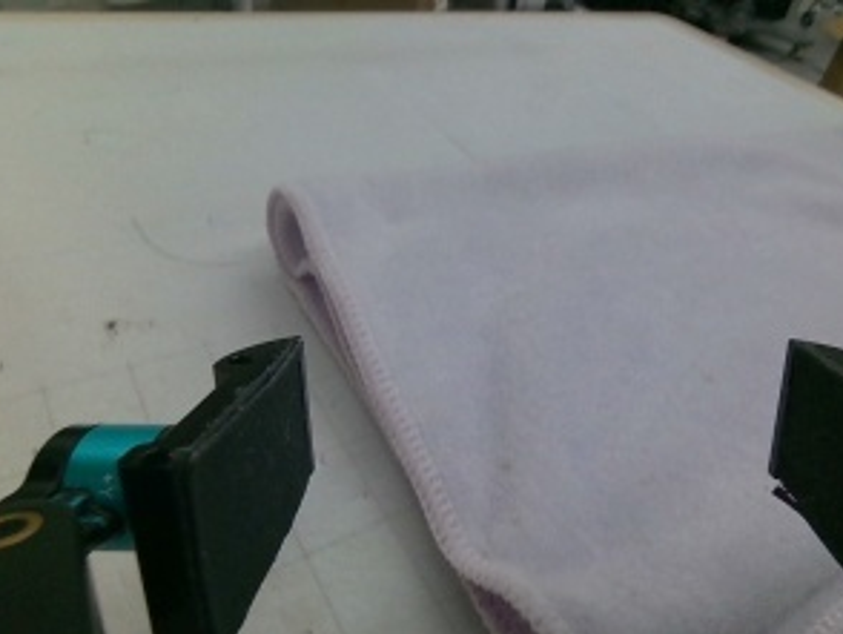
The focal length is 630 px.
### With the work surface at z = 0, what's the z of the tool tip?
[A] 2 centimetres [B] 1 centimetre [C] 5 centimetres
C

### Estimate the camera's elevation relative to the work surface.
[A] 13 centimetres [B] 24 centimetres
A

